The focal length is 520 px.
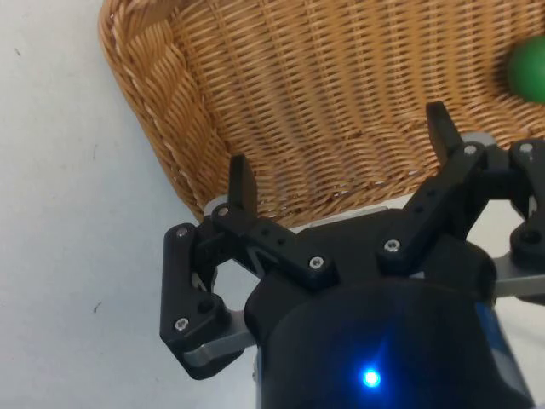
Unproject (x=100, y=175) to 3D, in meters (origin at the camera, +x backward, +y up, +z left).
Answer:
(-0.406, 0.030, 0.136)

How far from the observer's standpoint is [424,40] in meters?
0.349

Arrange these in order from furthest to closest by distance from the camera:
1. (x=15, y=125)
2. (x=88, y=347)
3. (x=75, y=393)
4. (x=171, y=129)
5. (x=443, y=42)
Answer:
(x=75, y=393)
(x=88, y=347)
(x=15, y=125)
(x=443, y=42)
(x=171, y=129)

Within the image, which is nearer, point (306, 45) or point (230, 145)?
point (306, 45)

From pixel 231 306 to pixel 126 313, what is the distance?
10.1 cm

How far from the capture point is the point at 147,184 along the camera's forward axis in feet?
1.359

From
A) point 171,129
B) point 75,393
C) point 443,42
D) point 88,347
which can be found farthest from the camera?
point 75,393

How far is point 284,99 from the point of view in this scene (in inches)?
14.30

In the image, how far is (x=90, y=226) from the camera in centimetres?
43.5

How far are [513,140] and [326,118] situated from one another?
5.21 inches

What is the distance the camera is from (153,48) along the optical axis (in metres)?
0.310

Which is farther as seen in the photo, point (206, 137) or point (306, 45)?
point (206, 137)

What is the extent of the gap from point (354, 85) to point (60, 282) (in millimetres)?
310

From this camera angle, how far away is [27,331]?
50.6 centimetres

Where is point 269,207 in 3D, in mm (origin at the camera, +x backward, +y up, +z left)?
(-385, 5, 3)

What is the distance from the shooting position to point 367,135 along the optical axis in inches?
15.24

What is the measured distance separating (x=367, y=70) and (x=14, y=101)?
0.246 metres

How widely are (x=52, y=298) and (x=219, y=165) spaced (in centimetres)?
22.6

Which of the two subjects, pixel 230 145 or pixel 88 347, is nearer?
pixel 230 145

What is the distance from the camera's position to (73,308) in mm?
492

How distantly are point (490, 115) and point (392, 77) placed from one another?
78 mm

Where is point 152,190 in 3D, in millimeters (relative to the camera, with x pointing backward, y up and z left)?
(-418, 19, 98)

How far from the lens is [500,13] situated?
342 mm
